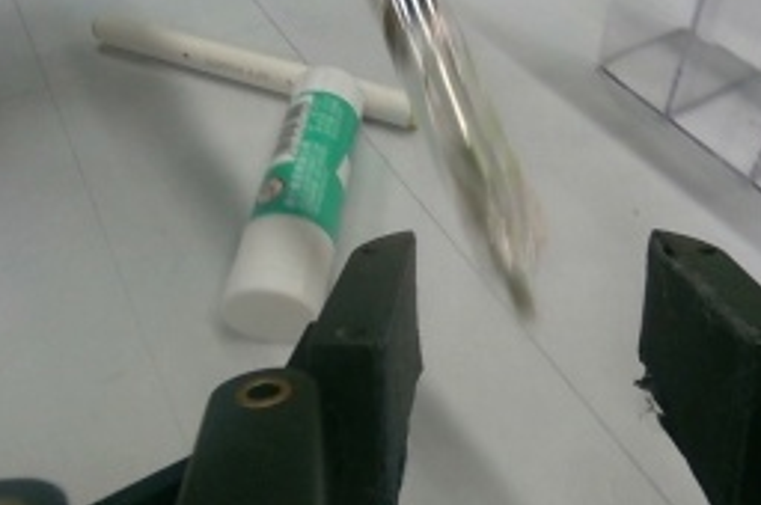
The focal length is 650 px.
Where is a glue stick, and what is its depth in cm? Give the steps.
Position in the image: (280, 271)
Endpoints: (259, 192), (338, 217)
Size in the image = sqrt((338 - 259)**2 + (217 - 192)**2) = 83 px
Actual size ~ 2.3 cm
Distance = focal length * actual size / size in the image = 650 * 2.3 / 83 = 18.0 cm
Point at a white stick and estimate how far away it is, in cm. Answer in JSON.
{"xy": [269, 72], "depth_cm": 24.8}
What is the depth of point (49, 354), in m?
0.175
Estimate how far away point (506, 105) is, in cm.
25.1
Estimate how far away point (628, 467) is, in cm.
16.0
